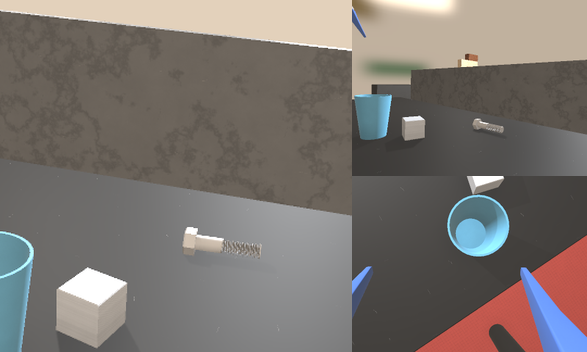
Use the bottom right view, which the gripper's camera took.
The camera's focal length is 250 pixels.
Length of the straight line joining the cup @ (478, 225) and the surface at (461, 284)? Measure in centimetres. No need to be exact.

~11 centimetres.

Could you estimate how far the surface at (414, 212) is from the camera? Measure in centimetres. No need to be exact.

~45 centimetres.

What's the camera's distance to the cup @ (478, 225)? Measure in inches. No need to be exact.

~18 inches.

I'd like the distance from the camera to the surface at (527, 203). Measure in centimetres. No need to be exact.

~48 centimetres.

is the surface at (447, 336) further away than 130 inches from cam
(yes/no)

No.

